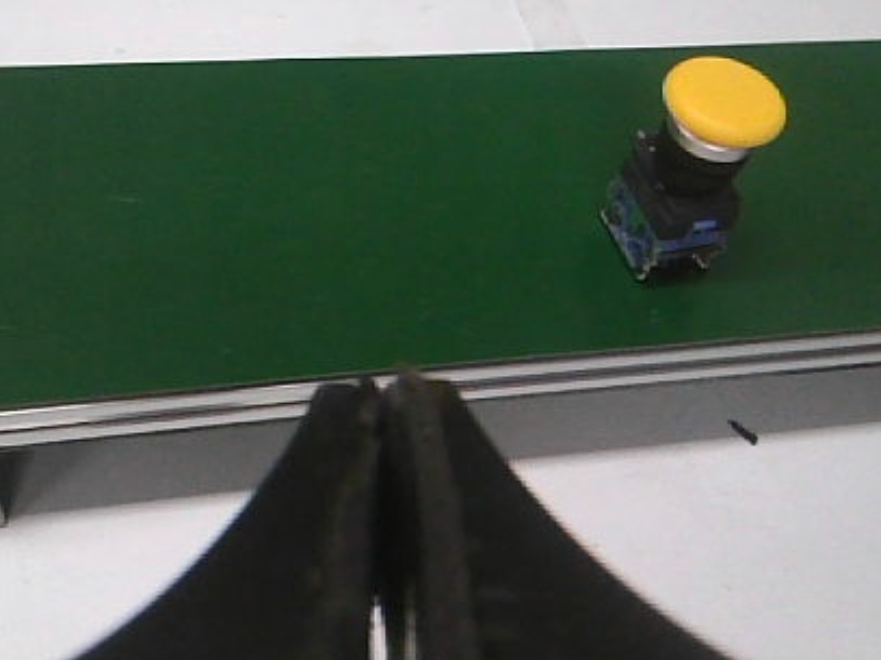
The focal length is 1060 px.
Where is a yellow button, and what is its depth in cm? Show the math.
Location: (719, 98)
Edges: (665, 102), (784, 102)
Apparent span = 784 − 665 = 119 px
Actual span ≈ 3.5 cm
Distance from the camera = focal length × actual span ÷ apparent span = 1060 × 3.5 ÷ 119 = 31.2 cm
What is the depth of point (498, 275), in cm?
36.8
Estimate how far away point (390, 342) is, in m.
0.344
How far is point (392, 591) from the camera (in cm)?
10.1
